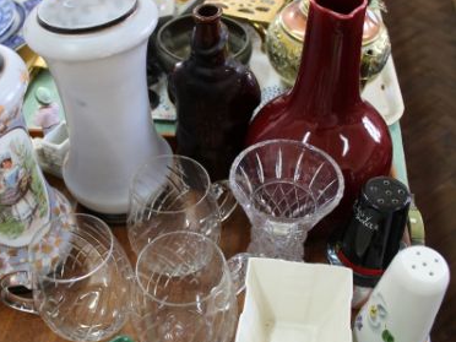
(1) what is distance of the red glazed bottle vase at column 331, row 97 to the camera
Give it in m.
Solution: approx. 0.79 meters
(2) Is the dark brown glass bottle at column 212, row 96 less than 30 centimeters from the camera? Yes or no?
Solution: no
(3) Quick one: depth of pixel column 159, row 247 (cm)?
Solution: approx. 81 centimeters
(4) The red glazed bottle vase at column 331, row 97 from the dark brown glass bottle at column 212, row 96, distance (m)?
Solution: approx. 0.12 meters
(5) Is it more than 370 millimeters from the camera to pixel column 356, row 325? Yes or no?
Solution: yes
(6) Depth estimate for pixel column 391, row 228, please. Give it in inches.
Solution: approx. 30 inches
